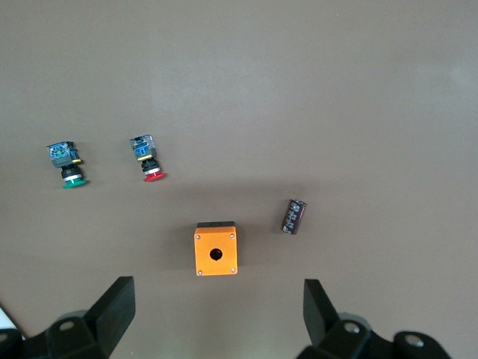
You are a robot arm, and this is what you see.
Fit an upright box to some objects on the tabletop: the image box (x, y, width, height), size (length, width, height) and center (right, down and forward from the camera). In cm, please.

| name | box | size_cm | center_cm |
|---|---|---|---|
| orange box | [194, 221, 44, 55] | [8.2, 7.2, 6.4] | [-4.2, 12.2, 53.1] |
| black cylindrical capacitor | [282, 200, 25, 35] | [6.4, 2.8, 2.8] | [10.2, 6.9, 54.7] |

